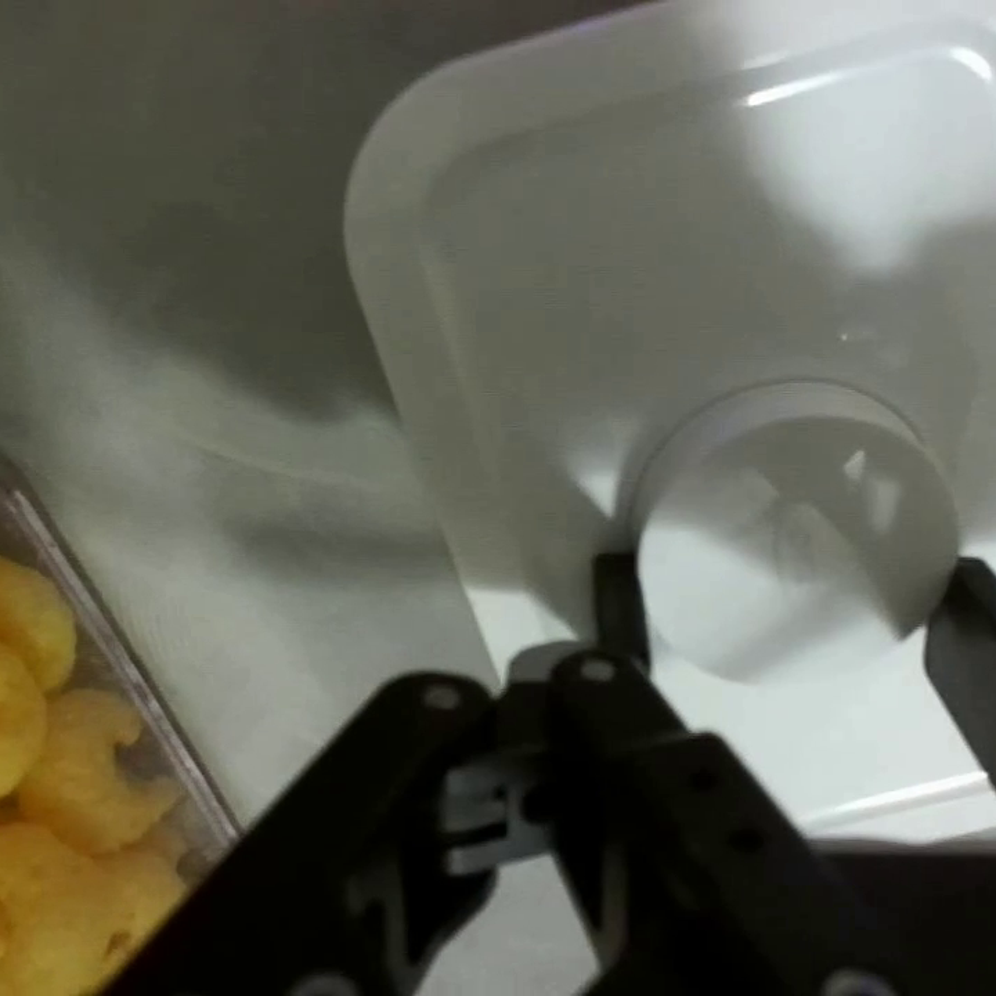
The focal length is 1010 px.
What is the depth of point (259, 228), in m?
0.179
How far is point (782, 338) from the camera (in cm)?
15.0
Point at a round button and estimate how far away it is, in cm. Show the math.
Location: (793, 509)
Edges: (638, 547), (957, 516)
Apparent size = sqrt((957 - 638)^2 + (547 - 516)^2) = 321 px
Actual size: about 4.8 cm
Depth = focal length * actual size / apparent size = 1010 * 4.8 / 321 = 15.1 cm
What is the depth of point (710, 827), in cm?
8.9
